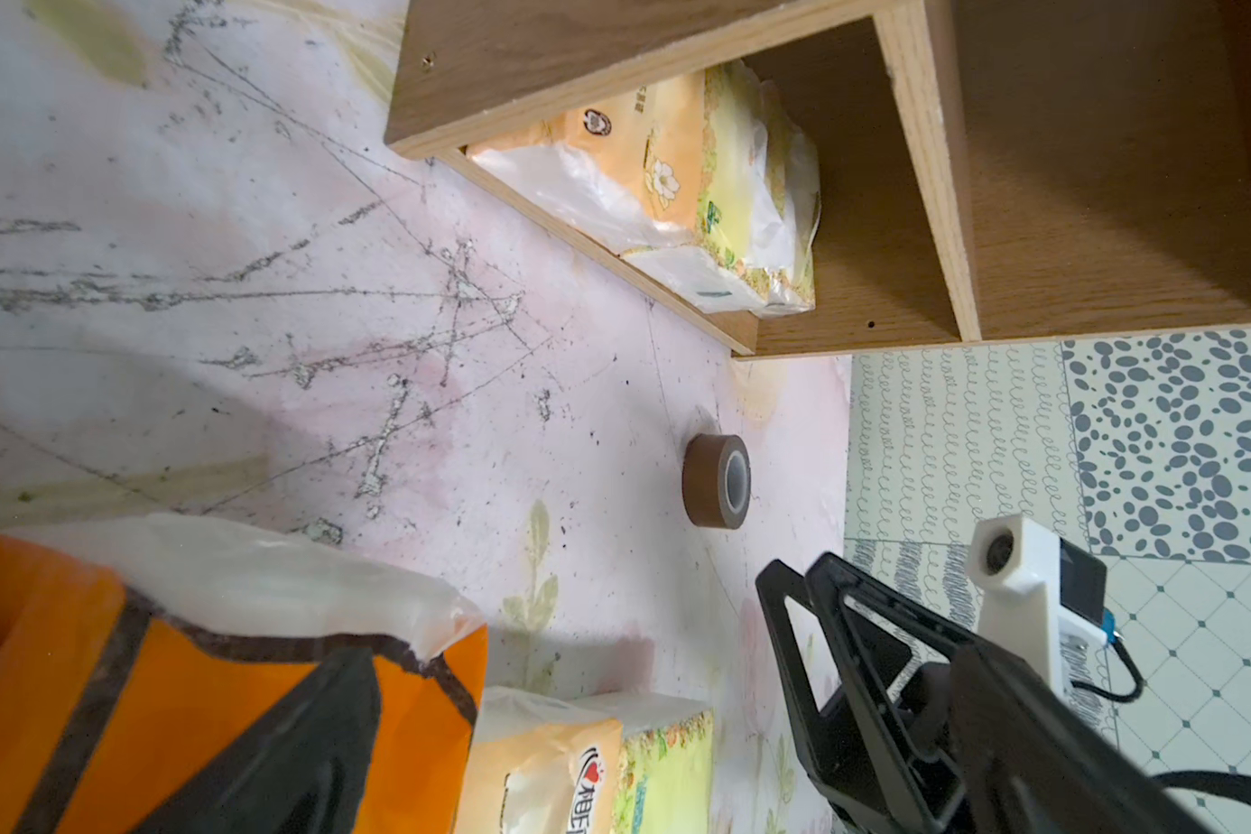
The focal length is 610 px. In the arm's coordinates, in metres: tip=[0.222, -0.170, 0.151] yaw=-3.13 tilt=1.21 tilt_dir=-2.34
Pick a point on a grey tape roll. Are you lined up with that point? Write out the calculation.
Grey tape roll: at (718, 480)
Where the gripper would land, going straight down: (382, 641)
Gap right in the image ~ 0.263 m
Gap up in the image ~ 0.041 m
Image right, in the arm's axes = (cos(yaw), sin(yaw)) = (cos(-3.13), sin(-3.13)) = (-1.000, -0.012)
Image up, in the arm's axes = (-sin(yaw), cos(yaw)) = (0.012, -1.000)
Move = gap right * image right + gap up * image up = 0.263 * (-1.000, -0.012) + 0.041 * (0.012, -1.000) = (-0.263, -0.044) m
Target = tip + move = (0.222, -0.170) + (-0.263, -0.044) = (-0.041, -0.214) m
Distance to move = sqrt((-0.263)**2 + (-0.044)**2) = 0.267 m
Lined up (within 0.02 m)? 0.267 >= 0.02, so no
